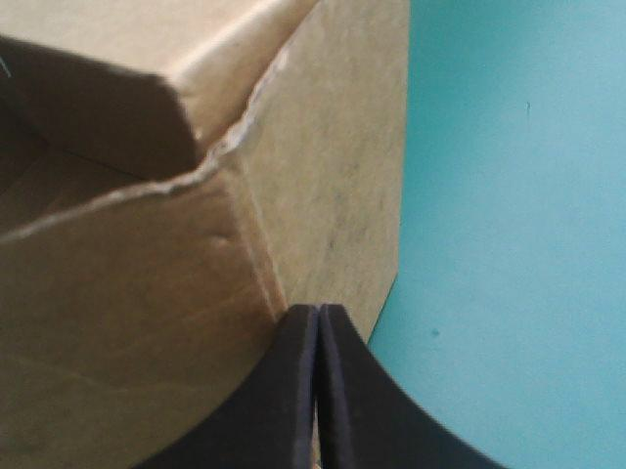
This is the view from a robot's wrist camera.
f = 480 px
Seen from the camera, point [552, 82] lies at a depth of 324 millimetres.
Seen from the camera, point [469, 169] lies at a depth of 297 millimetres.
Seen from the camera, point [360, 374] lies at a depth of 86 millimetres.
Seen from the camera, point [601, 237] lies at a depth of 261 millimetres.
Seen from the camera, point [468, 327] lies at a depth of 245 millimetres.
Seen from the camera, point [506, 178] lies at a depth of 290 millimetres.
